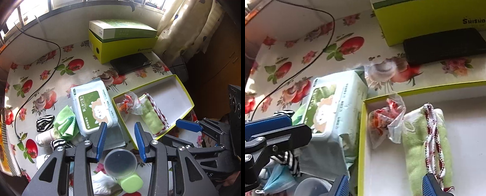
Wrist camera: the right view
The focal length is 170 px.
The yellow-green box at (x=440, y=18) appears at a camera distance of 11.4 inches.
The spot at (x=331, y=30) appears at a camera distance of 20.3 inches.
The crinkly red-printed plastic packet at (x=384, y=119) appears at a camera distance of 8.9 inches.
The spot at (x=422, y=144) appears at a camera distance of 7.5 inches.
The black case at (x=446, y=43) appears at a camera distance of 11.5 inches.
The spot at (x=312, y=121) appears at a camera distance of 9.2 inches.
